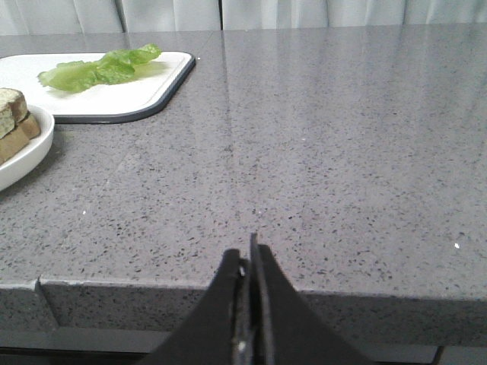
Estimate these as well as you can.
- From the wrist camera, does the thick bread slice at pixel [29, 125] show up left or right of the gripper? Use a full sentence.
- Horizontally, the thick bread slice at pixel [29, 125] is offset from the gripper to the left.
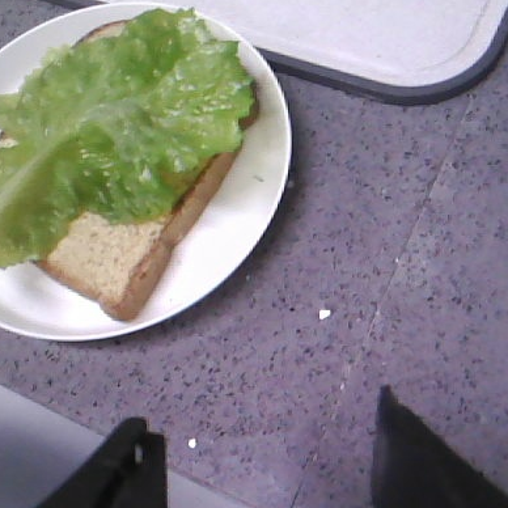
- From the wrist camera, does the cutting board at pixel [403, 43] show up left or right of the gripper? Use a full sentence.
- Horizontally, the cutting board at pixel [403, 43] is offset from the gripper to the right.
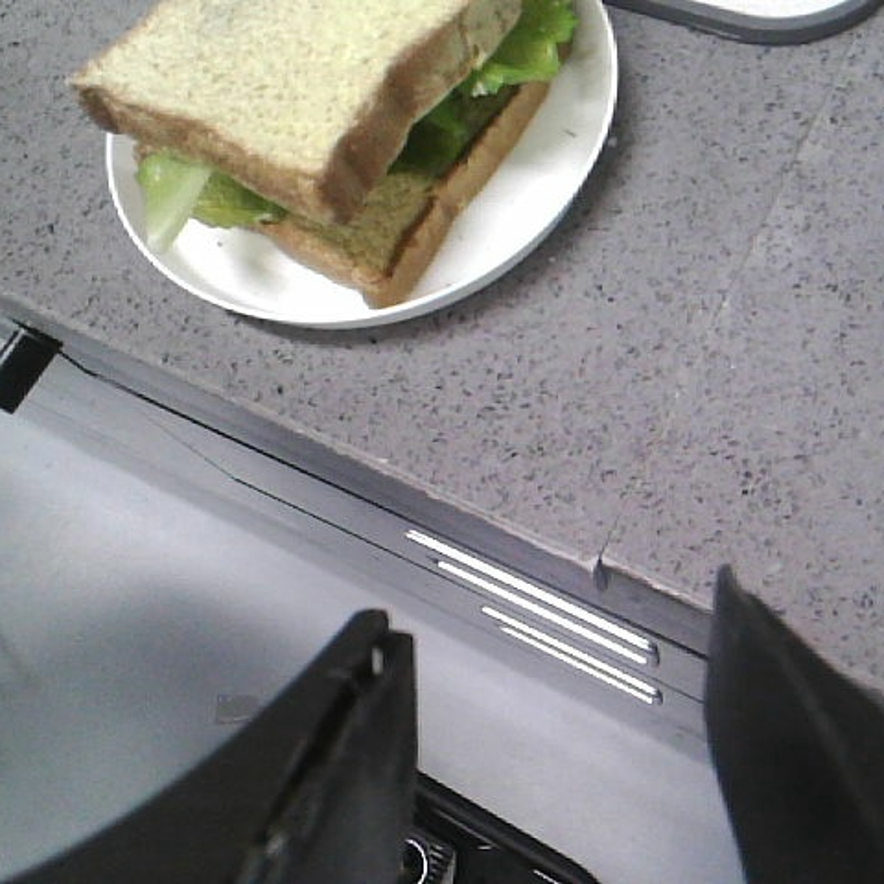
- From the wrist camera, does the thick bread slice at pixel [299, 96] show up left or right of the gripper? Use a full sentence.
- Horizontally, the thick bread slice at pixel [299, 96] is offset from the gripper to the left.
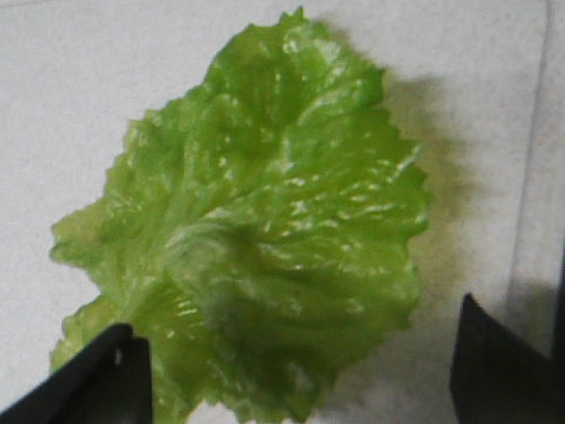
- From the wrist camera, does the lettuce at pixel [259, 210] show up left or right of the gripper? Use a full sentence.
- Horizontally, the lettuce at pixel [259, 210] is offset from the gripper to the left.
